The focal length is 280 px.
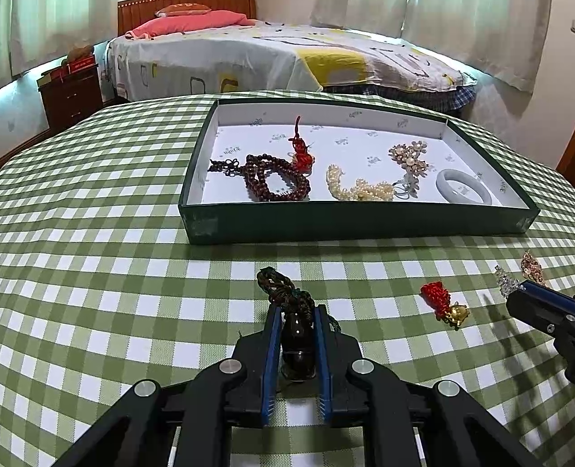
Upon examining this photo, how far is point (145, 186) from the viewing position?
226mm

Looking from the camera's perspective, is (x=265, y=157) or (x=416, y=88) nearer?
(x=265, y=157)

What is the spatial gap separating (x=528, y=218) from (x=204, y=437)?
303 mm

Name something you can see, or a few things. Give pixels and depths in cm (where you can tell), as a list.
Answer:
- nightstand (70, 90)
- knotted cord (296, 337)
- green tray (361, 223): 18.0 cm

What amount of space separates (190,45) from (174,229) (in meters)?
0.812

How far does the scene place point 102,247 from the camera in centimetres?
17.4

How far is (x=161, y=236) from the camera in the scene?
18.5 centimetres

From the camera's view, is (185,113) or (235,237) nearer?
(235,237)

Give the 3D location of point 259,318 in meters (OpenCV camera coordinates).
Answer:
(-0.015, 0.046, 0.146)

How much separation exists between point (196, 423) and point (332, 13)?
2.282 m

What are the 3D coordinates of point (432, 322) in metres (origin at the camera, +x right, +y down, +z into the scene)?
(0.088, 0.054, 0.147)

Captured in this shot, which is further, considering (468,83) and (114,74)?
(114,74)

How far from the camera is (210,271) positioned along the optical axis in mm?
167

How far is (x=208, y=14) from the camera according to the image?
60.92 inches

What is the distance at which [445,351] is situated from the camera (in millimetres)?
132

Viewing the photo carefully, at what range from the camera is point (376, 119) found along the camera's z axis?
0.334 meters

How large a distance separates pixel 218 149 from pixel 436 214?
0.700 feet

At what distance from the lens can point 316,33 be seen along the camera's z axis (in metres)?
1.102
